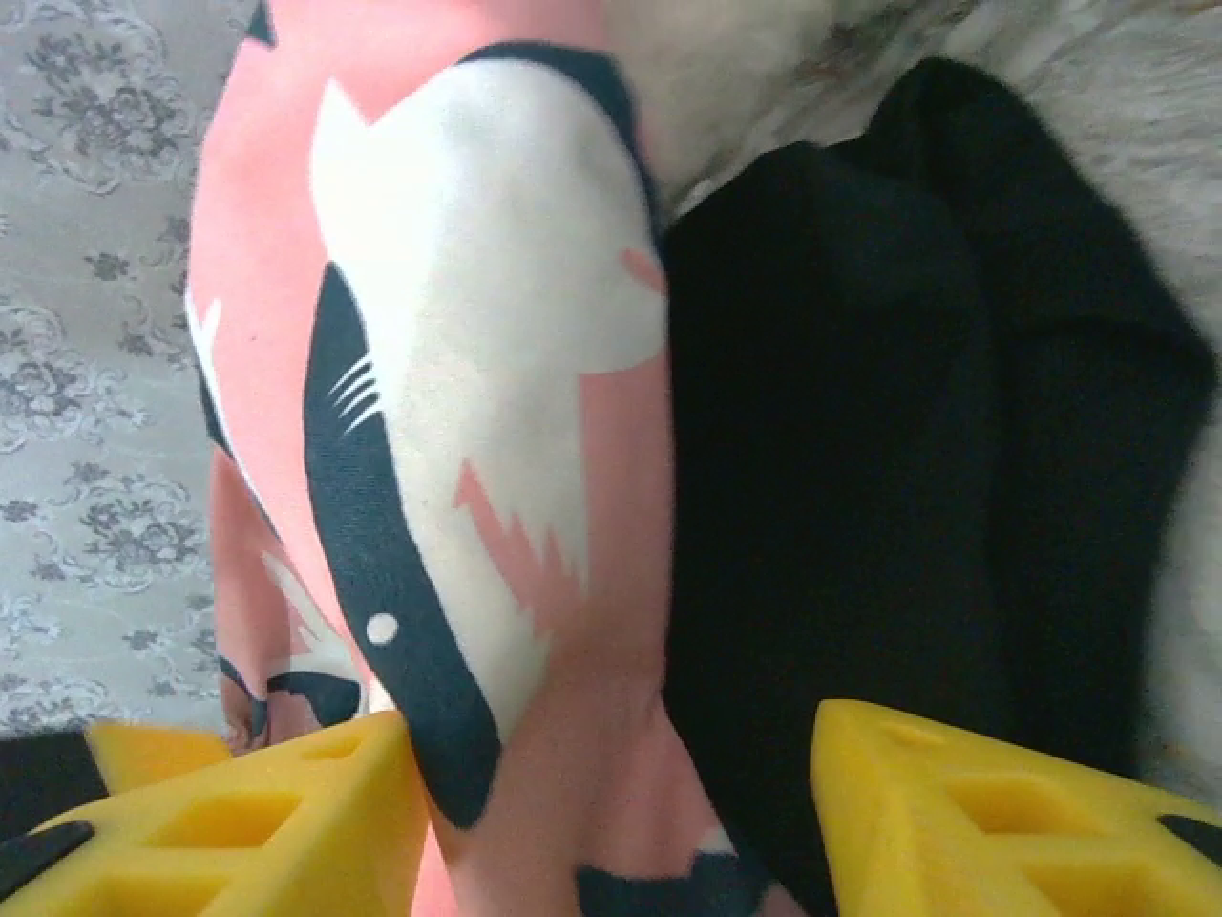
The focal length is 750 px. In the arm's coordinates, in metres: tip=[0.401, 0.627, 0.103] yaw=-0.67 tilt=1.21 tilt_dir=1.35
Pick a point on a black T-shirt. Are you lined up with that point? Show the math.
Black T-shirt: at (917, 423)
Where the gripper would land, going straight down: (622, 741)
Offset right in the image ~ 0.031 m
Offset up in the image ~ 0.048 m
Image right, in the arm's axes = (cos(yaw), sin(yaw)) = (cos(-0.67), sin(-0.67)) = (0.784, -0.621)
Image up, in the arm's axes = (-sin(yaw), cos(yaw)) = (0.621, 0.784)
Move = offset right * image right + offset up * image up = 0.031 * (0.784, -0.621) + 0.048 * (0.621, 0.784) = (0.054, 0.018) m
New position = tip + move = (0.401, 0.627) + (0.054, 0.018) = (0.455, 0.645) m
Distance to move = sqrt(0.054**2 + 0.018**2) = 0.057 m
Lined up (within 0.02 m)? 0.057 >= 0.02, so no
